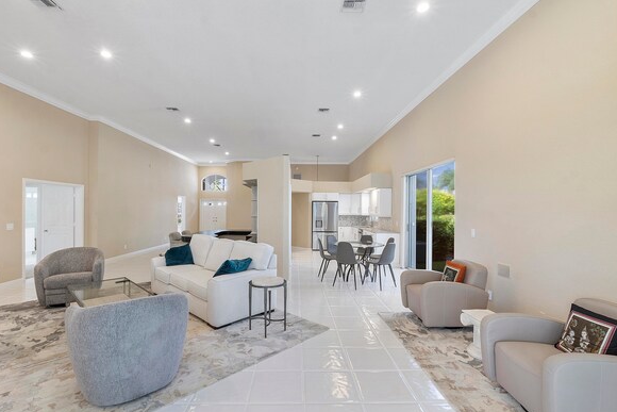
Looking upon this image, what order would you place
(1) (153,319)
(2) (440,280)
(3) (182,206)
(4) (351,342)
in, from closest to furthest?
(1) (153,319) < (4) (351,342) < (2) (440,280) < (3) (182,206)

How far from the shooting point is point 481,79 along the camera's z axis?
12.5 ft

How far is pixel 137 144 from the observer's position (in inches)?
323

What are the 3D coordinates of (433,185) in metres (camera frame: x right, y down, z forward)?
(2.54, -0.41, 5.64)

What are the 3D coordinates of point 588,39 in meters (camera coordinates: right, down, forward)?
(2.44, -1.45, 2.46)

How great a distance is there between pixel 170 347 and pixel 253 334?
1.14 meters

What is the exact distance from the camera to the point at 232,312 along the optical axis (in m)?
3.36

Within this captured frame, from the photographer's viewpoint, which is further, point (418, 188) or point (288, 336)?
point (418, 188)

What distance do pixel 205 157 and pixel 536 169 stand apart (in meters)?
10.8

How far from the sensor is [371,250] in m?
5.70

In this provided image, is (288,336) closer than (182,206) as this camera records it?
Yes

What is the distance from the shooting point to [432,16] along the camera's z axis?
125 inches

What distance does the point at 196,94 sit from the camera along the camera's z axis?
17.0 ft

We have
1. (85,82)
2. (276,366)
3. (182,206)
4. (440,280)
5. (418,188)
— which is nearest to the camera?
(276,366)

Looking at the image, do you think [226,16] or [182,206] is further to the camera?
[182,206]

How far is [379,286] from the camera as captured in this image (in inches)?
207

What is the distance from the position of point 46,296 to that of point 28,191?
3.62m

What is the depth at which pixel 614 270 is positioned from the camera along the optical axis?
227 centimetres

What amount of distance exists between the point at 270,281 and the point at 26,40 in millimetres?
4563

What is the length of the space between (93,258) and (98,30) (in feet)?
10.8

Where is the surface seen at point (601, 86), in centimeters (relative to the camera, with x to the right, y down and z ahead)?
(245, -100, 236)

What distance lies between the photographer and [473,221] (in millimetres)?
4011

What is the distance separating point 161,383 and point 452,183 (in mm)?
5045
